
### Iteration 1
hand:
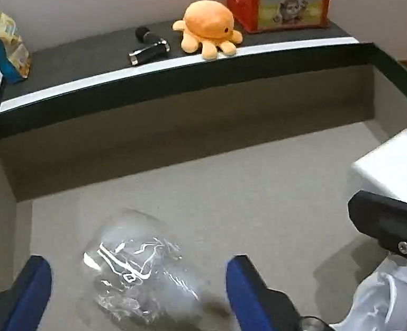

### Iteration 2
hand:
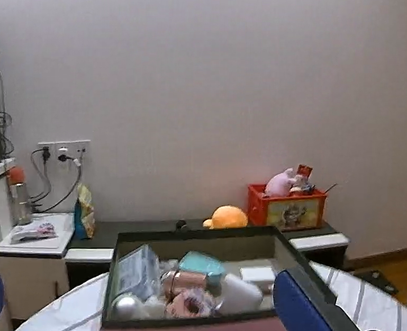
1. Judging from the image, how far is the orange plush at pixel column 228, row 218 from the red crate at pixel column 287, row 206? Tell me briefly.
approx 29.5 cm
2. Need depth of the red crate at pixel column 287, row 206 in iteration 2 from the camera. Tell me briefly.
I'd say 139.5 cm.
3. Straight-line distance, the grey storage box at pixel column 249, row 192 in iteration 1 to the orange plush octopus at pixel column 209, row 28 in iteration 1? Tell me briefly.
Close to 77.5 cm.
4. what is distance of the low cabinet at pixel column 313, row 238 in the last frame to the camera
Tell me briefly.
Roughly 133.5 cm from the viewpoint.
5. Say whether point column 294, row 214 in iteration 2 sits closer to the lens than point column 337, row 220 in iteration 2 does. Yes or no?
Yes.
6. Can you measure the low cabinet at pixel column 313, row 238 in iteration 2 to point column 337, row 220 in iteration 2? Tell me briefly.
That's roughly 47.1 cm.
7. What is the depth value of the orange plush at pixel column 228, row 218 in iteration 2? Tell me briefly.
127.7 cm, roughly.
